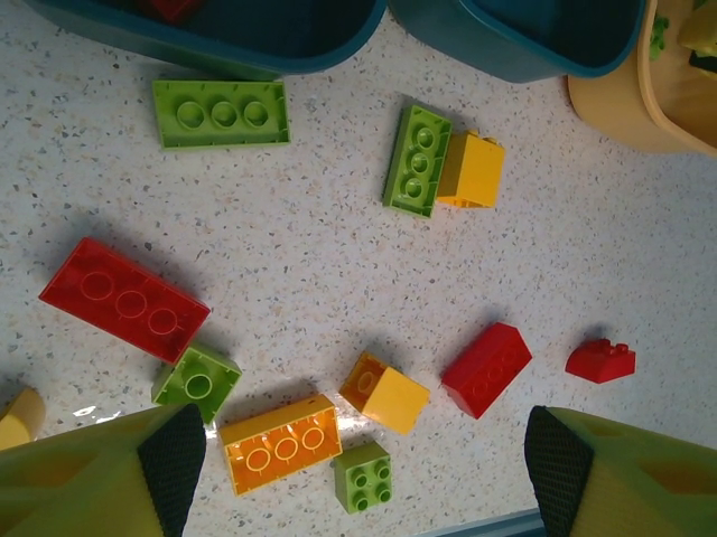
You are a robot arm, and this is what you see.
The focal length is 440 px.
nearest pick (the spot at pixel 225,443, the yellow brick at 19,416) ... the yellow brick at 19,416
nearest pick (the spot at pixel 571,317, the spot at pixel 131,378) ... the spot at pixel 131,378
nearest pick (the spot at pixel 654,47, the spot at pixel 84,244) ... the spot at pixel 84,244
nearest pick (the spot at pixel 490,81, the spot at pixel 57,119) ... the spot at pixel 57,119
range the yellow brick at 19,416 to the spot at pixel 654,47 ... 18.4 inches
